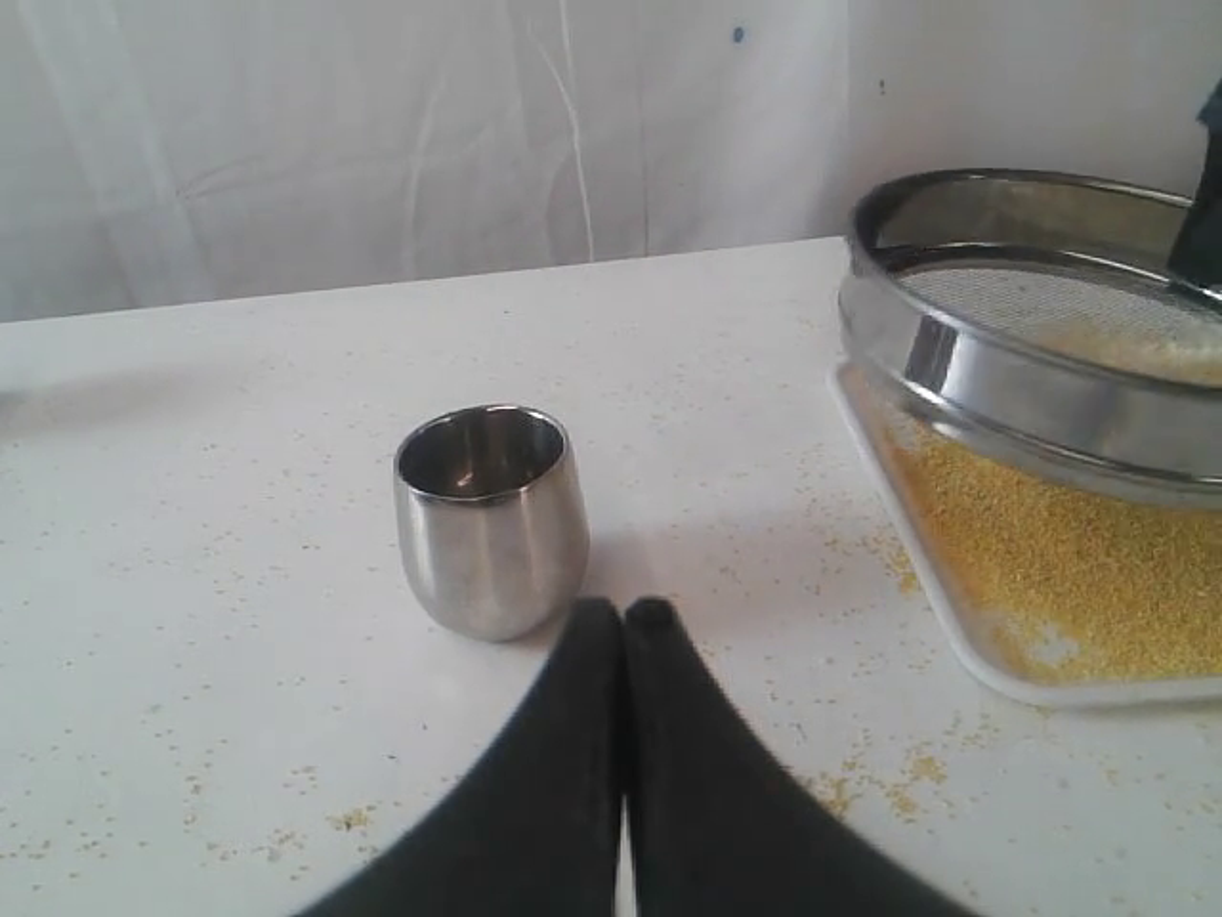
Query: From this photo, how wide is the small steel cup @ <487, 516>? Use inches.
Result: Approx. 2.8 inches
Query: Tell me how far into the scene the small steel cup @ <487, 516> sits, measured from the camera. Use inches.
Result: Approx. 13.1 inches
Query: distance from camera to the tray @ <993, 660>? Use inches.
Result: Approx. 13.9 inches
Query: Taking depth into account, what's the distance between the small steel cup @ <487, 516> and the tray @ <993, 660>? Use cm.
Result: Approx. 19.5 centimetres
